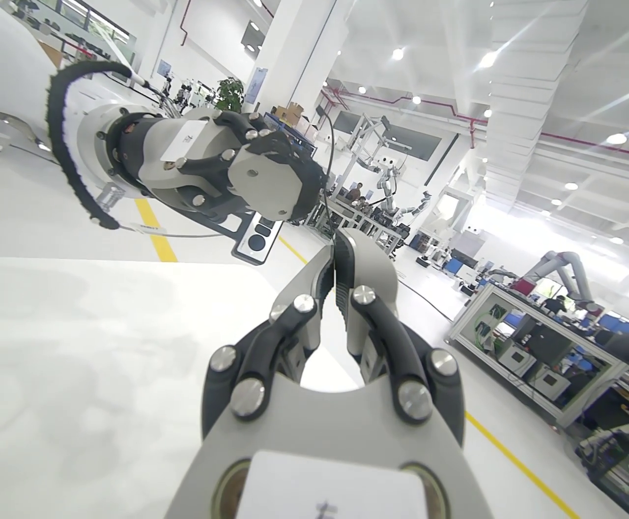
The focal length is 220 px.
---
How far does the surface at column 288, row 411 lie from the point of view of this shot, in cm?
5.4
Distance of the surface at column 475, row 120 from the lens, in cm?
534.0
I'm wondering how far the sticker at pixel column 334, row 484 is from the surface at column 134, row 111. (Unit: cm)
25.4
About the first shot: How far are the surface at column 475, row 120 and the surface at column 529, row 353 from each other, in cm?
529.9
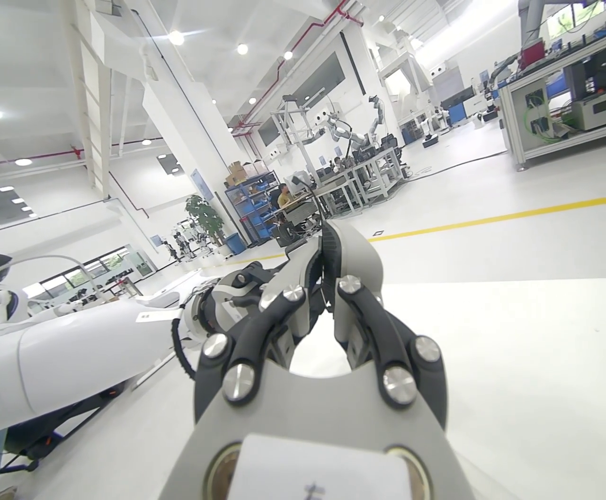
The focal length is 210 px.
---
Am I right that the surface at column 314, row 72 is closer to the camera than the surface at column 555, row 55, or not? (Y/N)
N
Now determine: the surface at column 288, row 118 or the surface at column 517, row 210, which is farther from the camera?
surface at column 288, row 118
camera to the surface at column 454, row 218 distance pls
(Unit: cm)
209.7
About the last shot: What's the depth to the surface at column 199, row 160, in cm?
454.5
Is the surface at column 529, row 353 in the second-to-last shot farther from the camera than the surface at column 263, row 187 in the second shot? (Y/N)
N
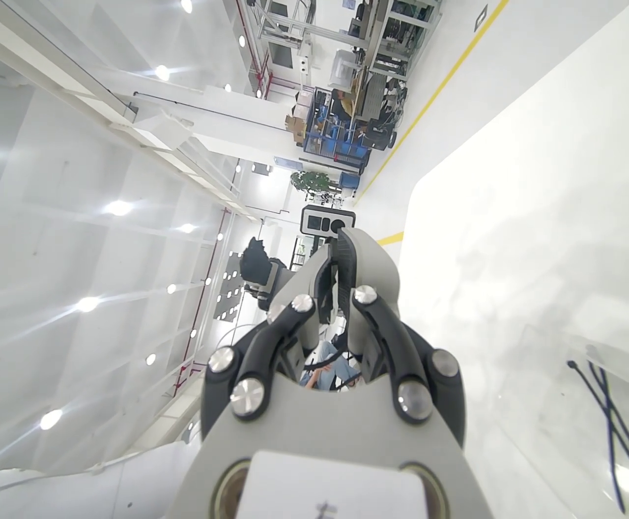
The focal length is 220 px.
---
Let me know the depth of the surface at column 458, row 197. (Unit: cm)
38.4
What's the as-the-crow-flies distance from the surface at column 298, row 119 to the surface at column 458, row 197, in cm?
490.5
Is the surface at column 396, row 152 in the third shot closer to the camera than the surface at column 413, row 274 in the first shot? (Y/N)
Y
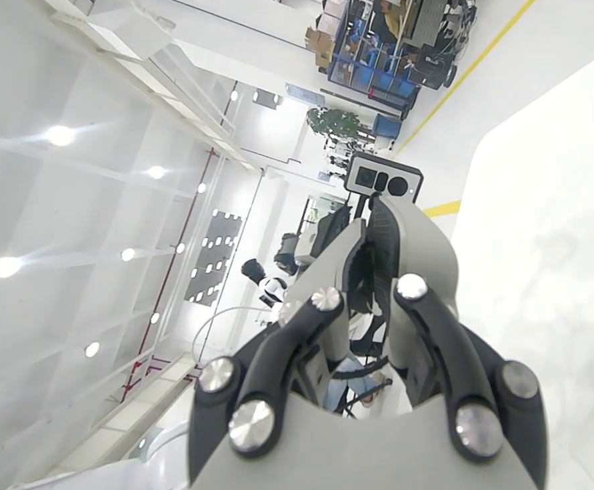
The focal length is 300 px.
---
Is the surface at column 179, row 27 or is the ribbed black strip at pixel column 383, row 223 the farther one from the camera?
surface at column 179, row 27
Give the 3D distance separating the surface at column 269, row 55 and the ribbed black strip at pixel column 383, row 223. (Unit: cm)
513.6
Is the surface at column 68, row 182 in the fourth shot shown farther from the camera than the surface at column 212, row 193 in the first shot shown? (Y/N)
Y
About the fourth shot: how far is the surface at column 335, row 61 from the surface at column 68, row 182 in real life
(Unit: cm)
397.9
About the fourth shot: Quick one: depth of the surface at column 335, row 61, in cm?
425.4
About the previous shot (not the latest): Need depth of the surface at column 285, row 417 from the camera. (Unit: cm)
5.6
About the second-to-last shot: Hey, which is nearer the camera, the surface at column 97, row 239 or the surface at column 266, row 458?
surface at column 266, row 458
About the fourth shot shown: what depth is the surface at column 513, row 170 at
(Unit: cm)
36.9
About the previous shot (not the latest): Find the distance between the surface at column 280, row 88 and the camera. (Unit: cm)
633.1
